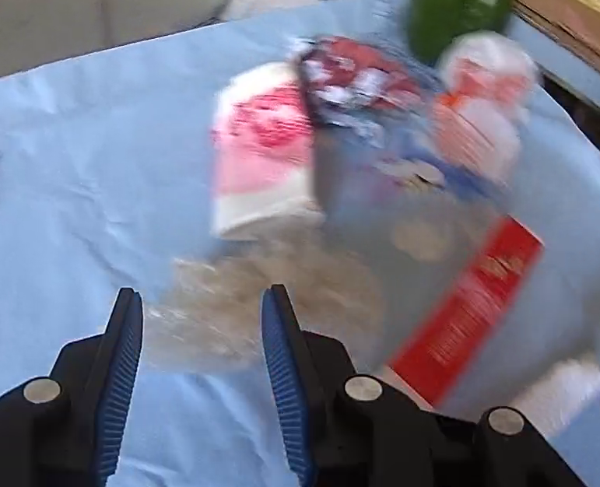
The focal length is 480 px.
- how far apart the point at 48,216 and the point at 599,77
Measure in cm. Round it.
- 45 centimetres
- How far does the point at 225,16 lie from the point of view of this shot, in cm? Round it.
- 109 centimetres
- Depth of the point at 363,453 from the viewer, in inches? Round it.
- 3 inches
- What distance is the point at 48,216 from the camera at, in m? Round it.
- 0.20 metres
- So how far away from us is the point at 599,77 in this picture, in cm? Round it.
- 36 centimetres
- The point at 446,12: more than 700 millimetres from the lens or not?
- no
